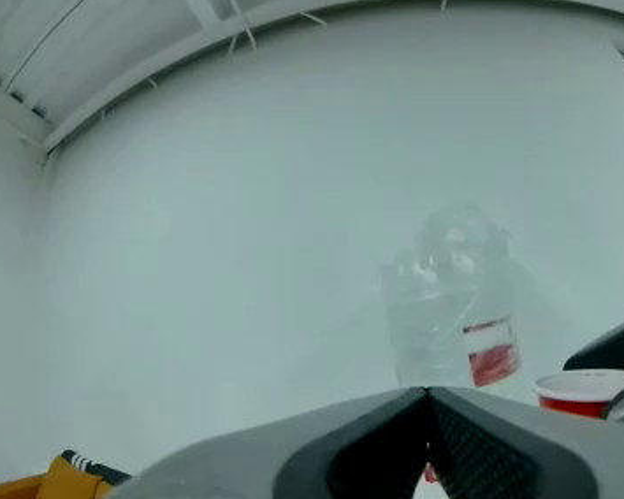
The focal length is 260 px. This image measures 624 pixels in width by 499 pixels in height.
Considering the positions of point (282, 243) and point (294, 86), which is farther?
point (294, 86)

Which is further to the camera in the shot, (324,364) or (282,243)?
(282,243)

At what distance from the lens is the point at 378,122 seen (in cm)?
84.3

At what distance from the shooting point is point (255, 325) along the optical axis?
86.0 cm

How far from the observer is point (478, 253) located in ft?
1.335

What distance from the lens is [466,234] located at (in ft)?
1.383

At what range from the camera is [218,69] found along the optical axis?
1.268 meters

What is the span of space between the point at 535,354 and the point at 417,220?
20.30 inches

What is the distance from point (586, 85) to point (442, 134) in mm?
682

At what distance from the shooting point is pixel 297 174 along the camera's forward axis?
0.916 meters

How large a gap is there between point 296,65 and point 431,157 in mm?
751

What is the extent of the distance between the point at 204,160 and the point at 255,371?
2.699 feet

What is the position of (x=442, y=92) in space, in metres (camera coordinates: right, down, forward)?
(0.418, -0.572, 0.778)

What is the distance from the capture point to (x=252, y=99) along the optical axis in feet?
3.619

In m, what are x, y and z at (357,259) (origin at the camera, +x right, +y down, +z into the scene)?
(0.130, 0.028, 0.769)

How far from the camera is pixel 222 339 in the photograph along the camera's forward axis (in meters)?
0.900

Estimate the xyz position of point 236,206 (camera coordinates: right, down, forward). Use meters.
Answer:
(-0.271, -0.150, 0.989)

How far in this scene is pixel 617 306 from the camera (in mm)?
416

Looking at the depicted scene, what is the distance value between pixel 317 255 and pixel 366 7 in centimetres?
122.2

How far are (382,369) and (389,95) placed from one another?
0.912m
